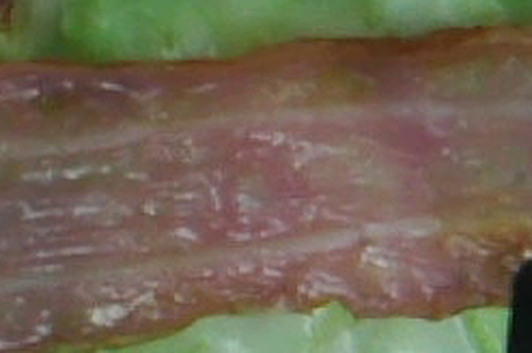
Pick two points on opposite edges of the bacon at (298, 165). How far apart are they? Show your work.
Actual size ~ 3.8 cm
Edges: (289, 44), (310, 306)
Size in the image = sqrt((310 - 289)**2 + (306 - 44)**2) = 263 px
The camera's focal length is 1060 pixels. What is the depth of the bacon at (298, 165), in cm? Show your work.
Depth = focal length * actual size / size in the image = 1060 * 3.8 / 263 = 15.3 cm
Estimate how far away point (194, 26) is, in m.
0.16
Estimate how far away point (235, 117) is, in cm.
15.1
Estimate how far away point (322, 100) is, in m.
0.15
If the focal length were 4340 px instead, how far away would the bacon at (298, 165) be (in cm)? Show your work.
Depth = focal length * actual size / size in the image = 4340 * 3.8 / 263 = 62.7 cm
